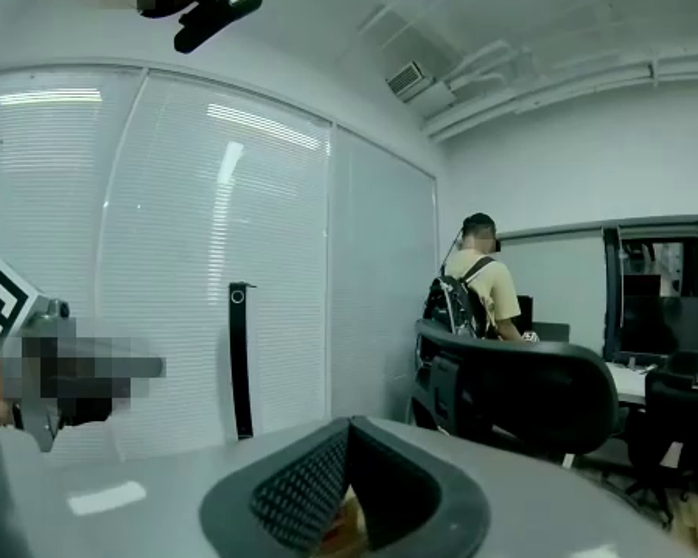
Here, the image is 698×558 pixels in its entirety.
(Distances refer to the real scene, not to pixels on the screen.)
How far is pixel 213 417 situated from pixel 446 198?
2.576 meters

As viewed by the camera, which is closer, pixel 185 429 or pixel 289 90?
pixel 185 429

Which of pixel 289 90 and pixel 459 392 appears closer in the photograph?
pixel 459 392

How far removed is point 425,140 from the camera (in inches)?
83.25

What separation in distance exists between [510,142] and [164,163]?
2605 mm

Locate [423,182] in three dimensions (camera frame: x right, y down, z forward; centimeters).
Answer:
(67.9, -89.4, 205.2)

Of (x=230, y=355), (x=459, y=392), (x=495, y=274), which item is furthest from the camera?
(x=495, y=274)

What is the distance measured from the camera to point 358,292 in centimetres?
152.5

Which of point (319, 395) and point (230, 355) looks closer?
point (230, 355)

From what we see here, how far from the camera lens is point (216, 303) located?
1026mm

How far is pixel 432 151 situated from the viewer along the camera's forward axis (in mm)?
2174

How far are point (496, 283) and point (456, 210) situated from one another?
147.5cm

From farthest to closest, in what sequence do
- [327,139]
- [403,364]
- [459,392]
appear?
1. [403,364]
2. [327,139]
3. [459,392]

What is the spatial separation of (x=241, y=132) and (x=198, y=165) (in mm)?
313

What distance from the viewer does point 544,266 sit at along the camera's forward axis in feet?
5.415

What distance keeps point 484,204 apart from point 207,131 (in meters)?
2.234

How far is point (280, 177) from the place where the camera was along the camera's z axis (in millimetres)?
1253

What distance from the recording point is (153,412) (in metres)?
0.787

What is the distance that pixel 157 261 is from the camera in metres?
0.879

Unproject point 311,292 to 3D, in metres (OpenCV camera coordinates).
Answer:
(-0.213, 0.078, 1.327)

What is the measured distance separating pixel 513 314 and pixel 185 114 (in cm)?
192.0

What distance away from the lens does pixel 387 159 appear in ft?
5.855

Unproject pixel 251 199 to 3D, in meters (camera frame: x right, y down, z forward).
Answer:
(-0.505, -0.417, 1.153)
